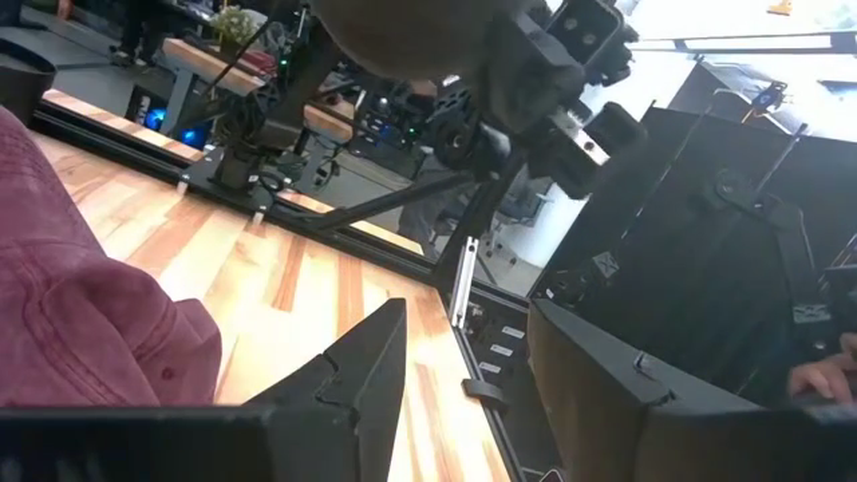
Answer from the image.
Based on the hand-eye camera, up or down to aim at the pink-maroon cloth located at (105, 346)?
down

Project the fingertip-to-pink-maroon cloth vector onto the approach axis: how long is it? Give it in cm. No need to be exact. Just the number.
12

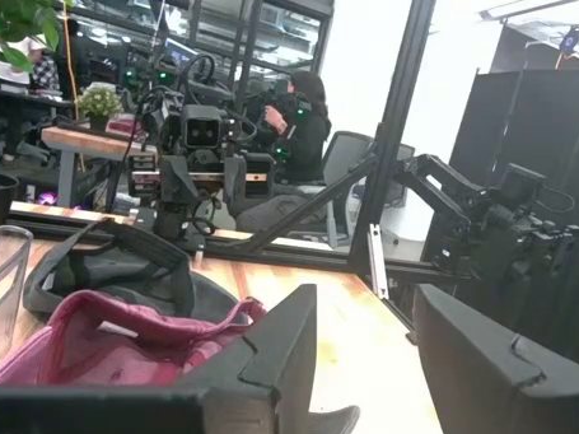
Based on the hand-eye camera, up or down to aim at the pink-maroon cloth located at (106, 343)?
down

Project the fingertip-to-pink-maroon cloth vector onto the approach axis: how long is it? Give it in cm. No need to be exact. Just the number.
20

